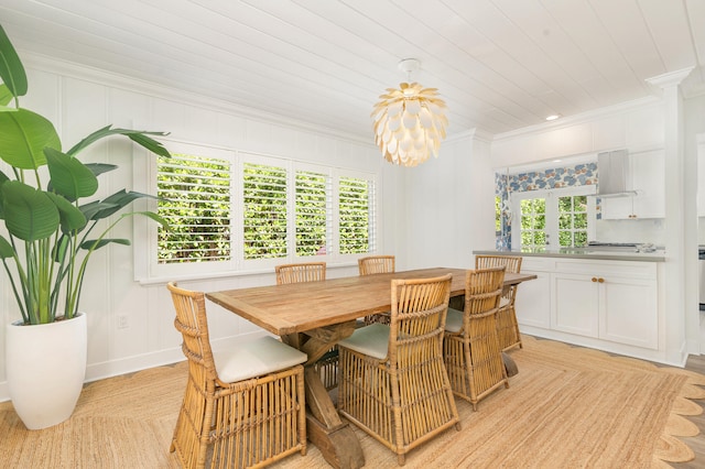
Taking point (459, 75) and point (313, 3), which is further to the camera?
point (459, 75)

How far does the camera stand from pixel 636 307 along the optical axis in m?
3.15

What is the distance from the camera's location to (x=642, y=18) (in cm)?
209

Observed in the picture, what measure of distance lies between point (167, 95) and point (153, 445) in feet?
8.68

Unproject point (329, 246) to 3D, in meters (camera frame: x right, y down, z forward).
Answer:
(-0.27, 0.14, 4.16)

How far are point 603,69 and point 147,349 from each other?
4345mm

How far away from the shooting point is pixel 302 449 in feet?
5.85

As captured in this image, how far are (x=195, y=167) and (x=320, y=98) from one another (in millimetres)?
1298

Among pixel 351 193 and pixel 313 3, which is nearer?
pixel 313 3

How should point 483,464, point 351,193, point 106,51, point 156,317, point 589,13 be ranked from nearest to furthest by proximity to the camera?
1. point 483,464
2. point 589,13
3. point 106,51
4. point 156,317
5. point 351,193

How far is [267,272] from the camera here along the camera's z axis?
3621mm

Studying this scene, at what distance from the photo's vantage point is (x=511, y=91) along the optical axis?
312 cm

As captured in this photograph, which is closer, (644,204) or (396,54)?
(396,54)

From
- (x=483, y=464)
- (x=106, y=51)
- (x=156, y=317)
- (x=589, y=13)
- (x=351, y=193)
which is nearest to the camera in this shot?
(x=483, y=464)

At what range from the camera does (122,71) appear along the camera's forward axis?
268cm

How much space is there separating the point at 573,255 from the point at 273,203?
3.10m

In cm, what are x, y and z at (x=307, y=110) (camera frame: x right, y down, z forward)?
(-45, -126, 354)

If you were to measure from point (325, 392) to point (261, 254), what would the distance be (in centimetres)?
199

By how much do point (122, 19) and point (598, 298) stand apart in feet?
14.4

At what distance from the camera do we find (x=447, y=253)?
14.8ft

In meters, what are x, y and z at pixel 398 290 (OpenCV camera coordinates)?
(0.22, 0.27, 1.70)

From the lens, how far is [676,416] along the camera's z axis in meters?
2.12

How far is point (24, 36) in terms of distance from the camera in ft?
7.30
